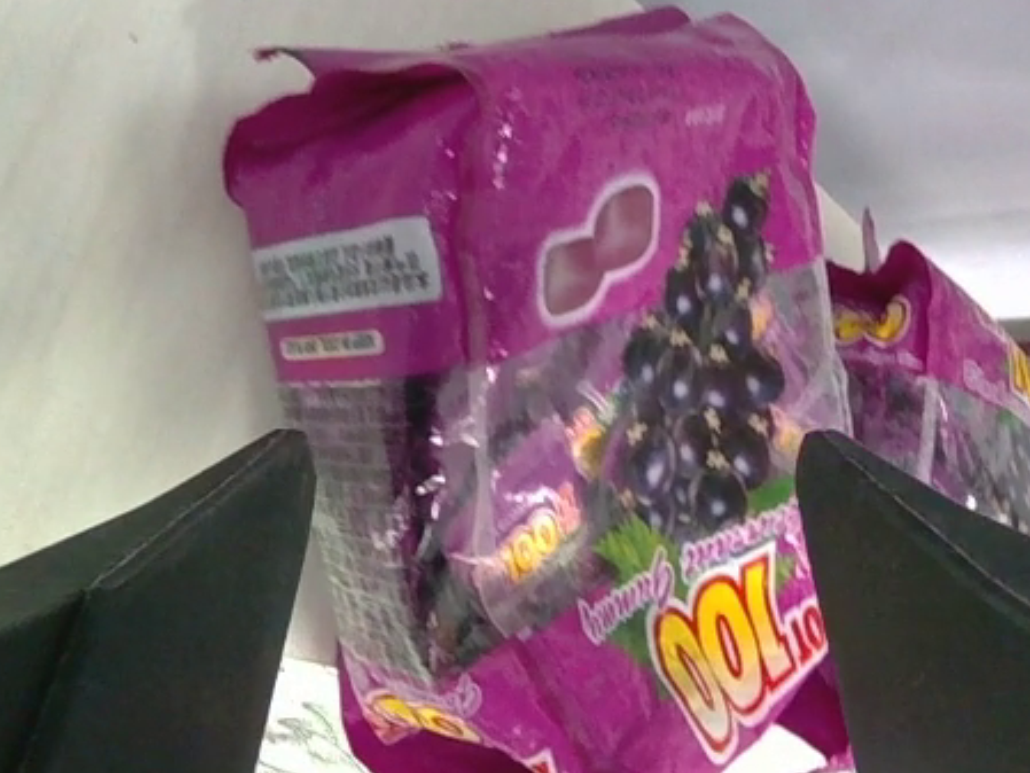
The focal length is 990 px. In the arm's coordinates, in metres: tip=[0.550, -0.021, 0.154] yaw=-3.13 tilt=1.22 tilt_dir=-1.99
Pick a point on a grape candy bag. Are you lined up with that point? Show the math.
Grape candy bag: pixel (583, 352)
Spot straight below the gripper: (453, 441)
Offset right in the image ~ 0.028 m
Offset up in the image ~ 0.017 m
Image right, in the arm's axes = (cos(yaw), sin(yaw)) = (cos(-3.13), sin(-3.13)) = (-1.000, -0.012)
Image up, in the arm's axes = (-sin(yaw), cos(yaw)) = (0.012, -1.000)
Move = offset right * image right + offset up * image up = 0.028 * (-1.000, -0.012) + 0.017 * (0.012, -1.000) = (-0.028, -0.017) m
Target = tip + move = (0.550, -0.021) + (-0.028, -0.017) = (0.522, -0.038) m
Distance to move = sqrt((-0.028)**2 + (-0.017)**2) = 0.033 m
Lined up (within 0.02 m)? 0.033 >= 0.02, so no
